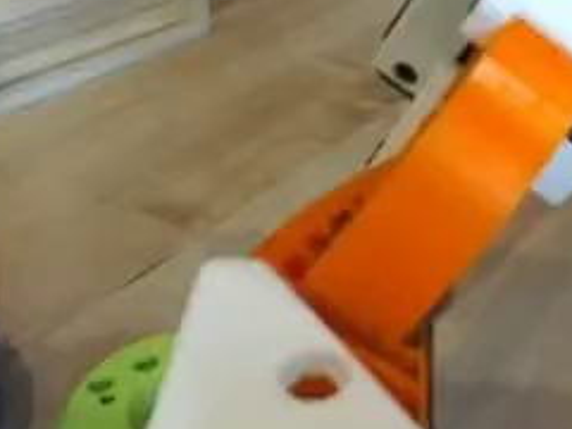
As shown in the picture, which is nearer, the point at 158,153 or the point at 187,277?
the point at 187,277

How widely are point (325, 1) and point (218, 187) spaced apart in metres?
0.272

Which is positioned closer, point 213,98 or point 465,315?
point 465,315

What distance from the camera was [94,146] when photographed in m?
0.548

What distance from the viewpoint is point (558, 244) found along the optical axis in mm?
458

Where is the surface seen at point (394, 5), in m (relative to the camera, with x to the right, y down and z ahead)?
(0.090, -0.174, 0.714)

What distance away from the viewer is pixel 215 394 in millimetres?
107

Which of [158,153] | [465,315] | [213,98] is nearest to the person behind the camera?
[465,315]

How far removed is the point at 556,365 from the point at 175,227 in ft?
0.701

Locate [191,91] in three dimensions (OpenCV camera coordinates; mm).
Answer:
(-62, -83, 600)

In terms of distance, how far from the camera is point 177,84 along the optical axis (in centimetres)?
60.9

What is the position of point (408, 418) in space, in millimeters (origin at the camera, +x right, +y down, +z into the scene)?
(15, 24, 102)

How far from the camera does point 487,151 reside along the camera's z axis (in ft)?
0.417

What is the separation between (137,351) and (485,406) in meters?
0.150

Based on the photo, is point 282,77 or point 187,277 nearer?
point 187,277

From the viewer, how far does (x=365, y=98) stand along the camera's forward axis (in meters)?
0.589

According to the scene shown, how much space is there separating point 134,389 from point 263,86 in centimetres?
29.0

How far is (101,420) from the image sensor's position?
1.161ft

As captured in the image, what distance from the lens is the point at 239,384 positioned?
10.8 cm

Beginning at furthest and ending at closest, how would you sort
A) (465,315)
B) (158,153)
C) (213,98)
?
(213,98)
(158,153)
(465,315)

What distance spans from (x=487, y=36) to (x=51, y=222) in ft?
1.249

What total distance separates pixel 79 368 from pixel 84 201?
12.6 cm

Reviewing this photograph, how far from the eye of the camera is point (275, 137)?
55.3 centimetres
